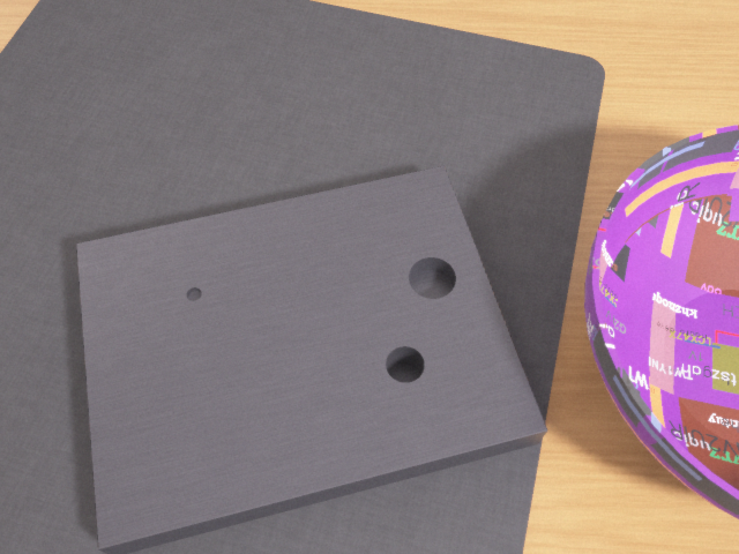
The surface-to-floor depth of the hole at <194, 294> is 0.3 cm.
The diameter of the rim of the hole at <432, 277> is 2.1 cm.
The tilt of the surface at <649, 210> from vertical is 32°.
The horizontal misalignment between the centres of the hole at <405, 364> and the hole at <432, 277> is 4.4 cm.
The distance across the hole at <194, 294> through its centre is 0.7 cm.
